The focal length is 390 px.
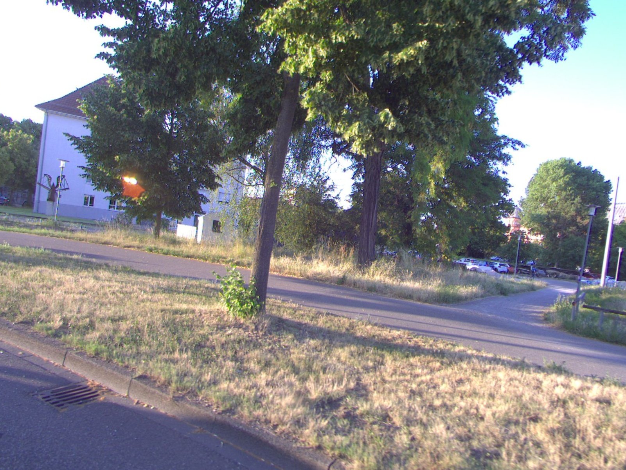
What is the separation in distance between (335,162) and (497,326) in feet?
42.3

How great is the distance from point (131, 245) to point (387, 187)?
1244 centimetres

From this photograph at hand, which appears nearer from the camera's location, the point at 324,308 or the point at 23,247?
the point at 324,308

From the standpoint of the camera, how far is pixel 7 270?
8049 mm

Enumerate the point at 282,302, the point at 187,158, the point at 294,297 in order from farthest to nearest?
1. the point at 187,158
2. the point at 294,297
3. the point at 282,302

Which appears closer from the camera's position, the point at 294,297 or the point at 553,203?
the point at 294,297

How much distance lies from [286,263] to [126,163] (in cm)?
749

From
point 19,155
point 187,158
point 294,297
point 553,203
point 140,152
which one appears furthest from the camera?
point 553,203

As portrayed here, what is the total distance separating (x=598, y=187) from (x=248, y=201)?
8010cm

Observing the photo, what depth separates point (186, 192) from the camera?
1734 centimetres

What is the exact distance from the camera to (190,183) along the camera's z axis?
17740 mm

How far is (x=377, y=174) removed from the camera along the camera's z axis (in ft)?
50.4

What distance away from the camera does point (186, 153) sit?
2069 cm

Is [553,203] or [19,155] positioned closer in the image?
[19,155]

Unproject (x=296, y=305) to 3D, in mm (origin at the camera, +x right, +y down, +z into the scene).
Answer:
(-337, 1426, 8093)

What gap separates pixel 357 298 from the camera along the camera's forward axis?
10012 millimetres

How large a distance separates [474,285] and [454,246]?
21.3 ft

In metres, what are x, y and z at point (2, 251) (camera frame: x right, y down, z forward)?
(-8.40, 0.43, 10.76)

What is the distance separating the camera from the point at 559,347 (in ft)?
24.1

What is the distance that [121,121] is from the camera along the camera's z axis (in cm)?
1575

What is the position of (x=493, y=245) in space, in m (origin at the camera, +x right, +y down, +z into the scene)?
(30.34, 1.74, 63.78)

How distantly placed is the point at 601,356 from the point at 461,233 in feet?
50.0

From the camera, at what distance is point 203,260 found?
14421mm
